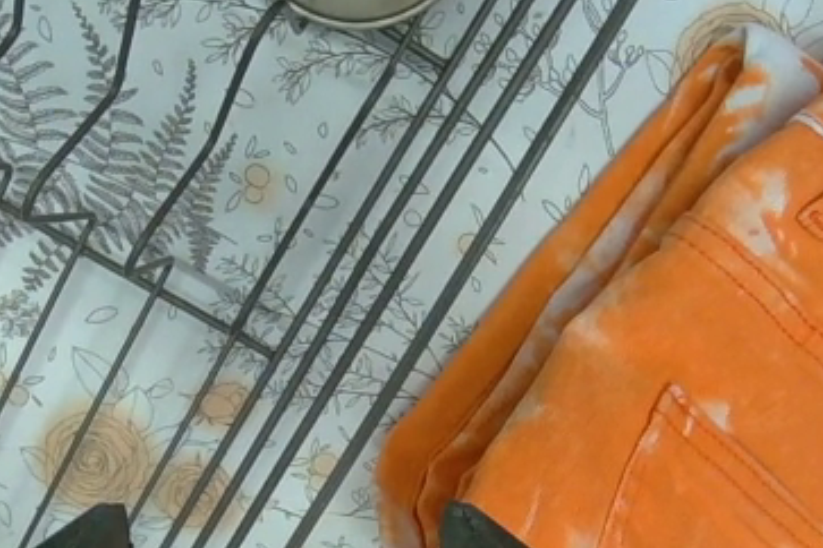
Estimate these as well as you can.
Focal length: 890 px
Which half of the picture would contain the part of the orange cloth @ x=731, y=399, left or right, after a flip that keeps the top and bottom edges where they are?

Left

Would the NumPy slice img[:, img.shape[1] // 2:] include the part of the orange cloth @ x=731, y=399?

Yes

